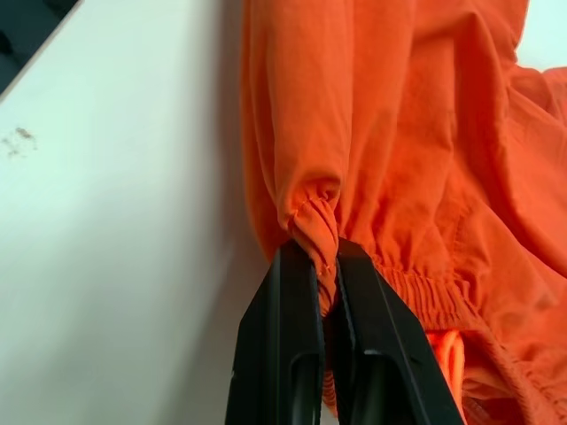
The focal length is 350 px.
Give the depth of pixel x=439, y=264 relative to the camera.
1. 0.035 metres 2. 0.113 metres 3. 0.076 metres 4. 0.051 metres
2
Not the pixel distance, the real one: how far is pixel x=90, y=350 from pixel x=439, y=264?
1. 0.013 metres 2. 0.107 metres 3. 0.026 metres 4. 0.052 metres
2
is pixel x=461, y=166 nearer to camera compared to pixel x=187, y=351
1. Yes 2. No
2
What's the spatial distance between pixel x=18, y=144 and pixel x=99, y=79?
1. 0.030 metres 2. 0.014 metres
1
please estimate depth for pixel x=18, y=144
1. 0.177 metres 2. 0.091 metres
2
